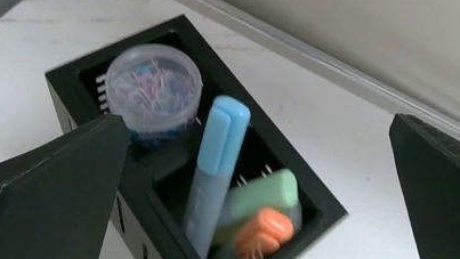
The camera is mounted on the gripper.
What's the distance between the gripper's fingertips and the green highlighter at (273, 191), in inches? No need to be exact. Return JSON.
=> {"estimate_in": 5}
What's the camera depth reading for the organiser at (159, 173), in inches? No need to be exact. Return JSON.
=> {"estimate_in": 10}
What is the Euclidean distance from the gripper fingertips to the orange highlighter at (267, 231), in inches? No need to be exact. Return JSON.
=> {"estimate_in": 5}
